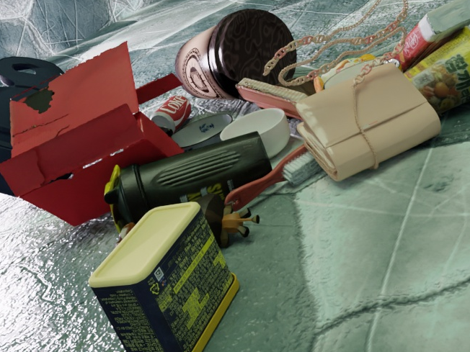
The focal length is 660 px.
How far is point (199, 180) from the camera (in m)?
0.84
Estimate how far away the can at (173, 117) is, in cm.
128.1
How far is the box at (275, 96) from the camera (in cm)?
102.9
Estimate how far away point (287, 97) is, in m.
1.10
